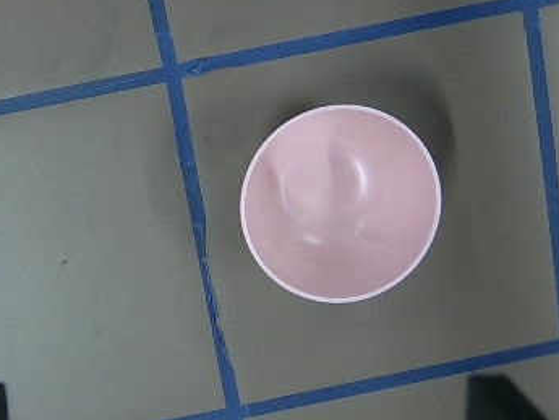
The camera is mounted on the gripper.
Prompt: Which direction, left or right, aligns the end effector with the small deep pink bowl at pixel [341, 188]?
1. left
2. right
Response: 2

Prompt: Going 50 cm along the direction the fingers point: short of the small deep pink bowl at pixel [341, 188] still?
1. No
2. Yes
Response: 1

